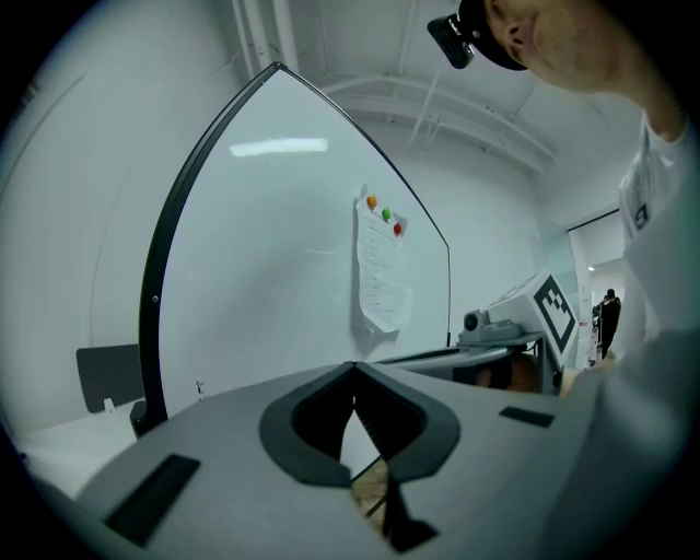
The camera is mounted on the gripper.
does the spot at pixel (427, 237) exceed 1400 millimeters in distance from the camera

no

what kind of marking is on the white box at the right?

It has a black and white square marker pattern, like a fiducial tag.

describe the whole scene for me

Fisheye view from a gripper in a white room, facing a big dark-framed board with a sheet of paper held up on it. A person in a white top and dark cap leans in at the upper right, and someone in dark clothes stands in the background. Grey gripper jaws fill the bottom of the frame.

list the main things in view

whiteboard, pinned paper, round magnets, marker box, gripper, people

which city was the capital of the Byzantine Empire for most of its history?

Constantinople, now Istanbul, was its capital for most of its history.

